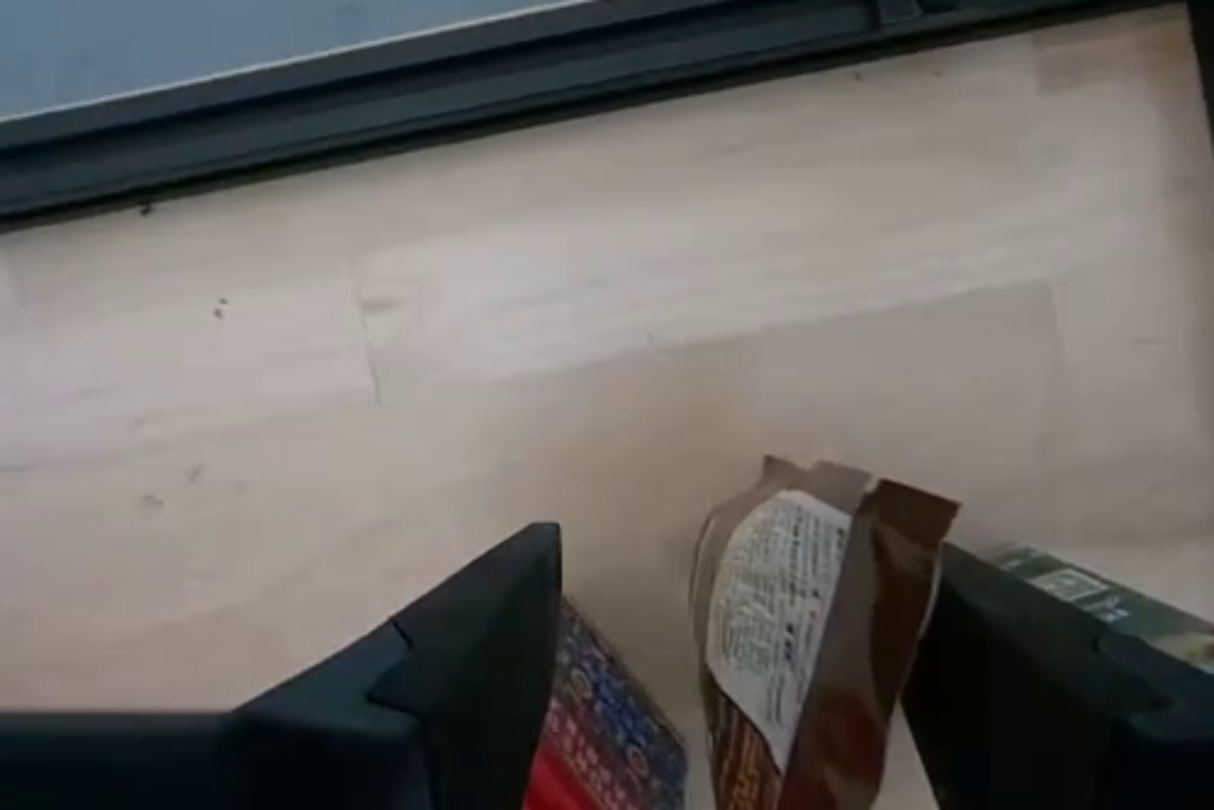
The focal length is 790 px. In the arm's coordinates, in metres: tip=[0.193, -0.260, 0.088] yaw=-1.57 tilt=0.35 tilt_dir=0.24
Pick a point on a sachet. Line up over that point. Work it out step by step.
Sachet: pixel (811, 631)
Spot straight below the gripper: (715, 480)
Gap right in the image ≈ 0.012 m
Gap up in the image ≈ -0.009 m
Image right, in the arm's axes = (cos(yaw), sin(yaw)) = (cos(-1.57), sin(-1.57)) = (0.001, -1.000)
Image up, in the arm's axes = (-sin(yaw), cos(yaw)) = (1.000, 0.001)
Move = gap right × image right + gap up × image up = 0.012 × (0.001, -1.000) + (-0.009) × (1.000, 0.001) = (-0.009, -0.012) m
Target = tip + move = (0.193, -0.260) + (-0.009, -0.012) = (0.184, -0.272) m
Distance to move = √((-0.009)² + (-0.012)²) = 0.015 m
Already lined up (within 0.02 m)? 0.015 < 0.02, so yes
